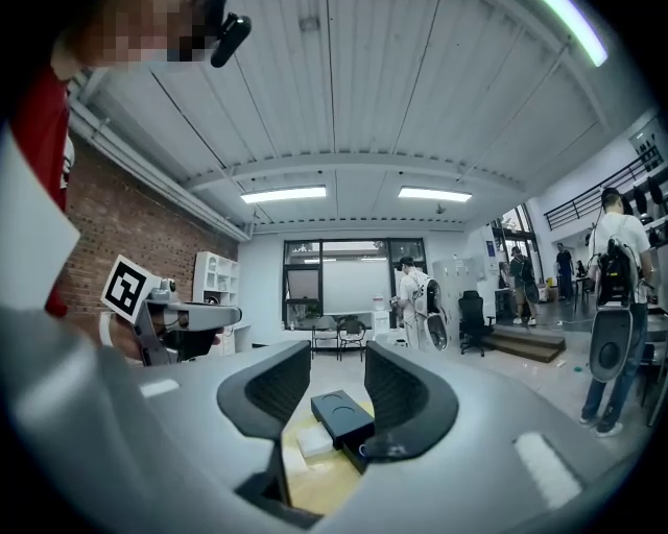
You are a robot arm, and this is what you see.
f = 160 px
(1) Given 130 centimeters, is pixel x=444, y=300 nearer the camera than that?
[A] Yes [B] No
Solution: B
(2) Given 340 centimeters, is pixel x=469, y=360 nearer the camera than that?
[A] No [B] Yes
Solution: B
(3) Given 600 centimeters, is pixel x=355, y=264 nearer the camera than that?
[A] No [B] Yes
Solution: B
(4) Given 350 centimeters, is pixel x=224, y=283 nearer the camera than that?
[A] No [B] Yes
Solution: B
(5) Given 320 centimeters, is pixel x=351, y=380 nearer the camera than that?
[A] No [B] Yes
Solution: B
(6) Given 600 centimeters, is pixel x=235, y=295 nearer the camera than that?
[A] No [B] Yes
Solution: B
